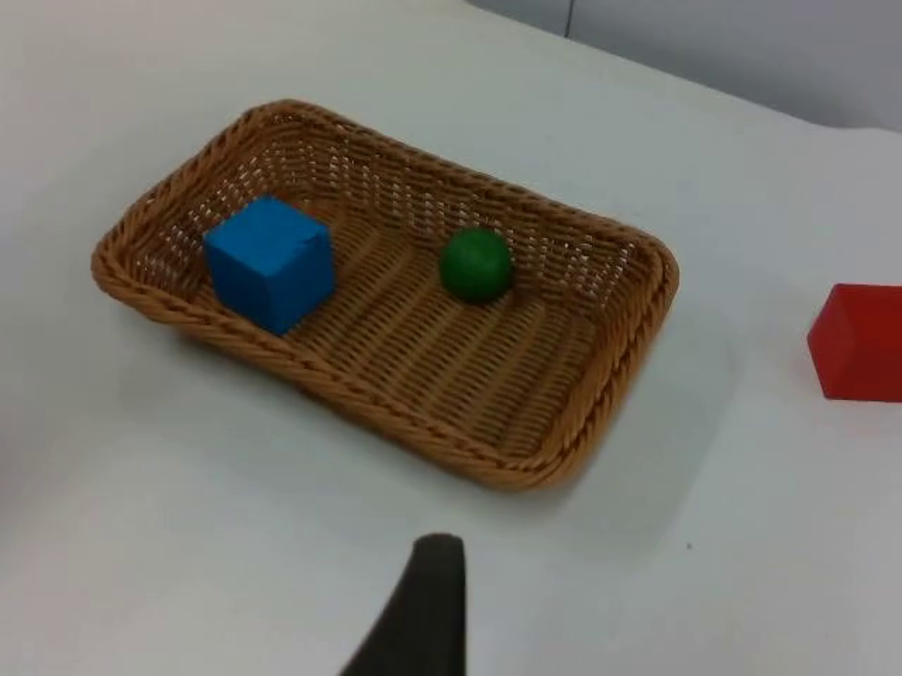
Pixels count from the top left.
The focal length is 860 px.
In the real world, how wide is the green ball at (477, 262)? Edge to edge, the green ball at (477, 262) spans 4.4 cm.
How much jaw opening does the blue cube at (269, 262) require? From the image, the width of the blue cube at (269, 262) is estimated at 7.6 cm.
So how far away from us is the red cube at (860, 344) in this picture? From the lens, the red cube at (860, 344) is about 47.0 cm away.
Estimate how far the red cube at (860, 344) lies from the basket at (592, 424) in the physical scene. Measured point to point, the basket at (592, 424) and the red cube at (860, 344) are 17.3 cm apart.
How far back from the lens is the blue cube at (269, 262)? The blue cube at (269, 262) is at a depth of 46.7 cm.
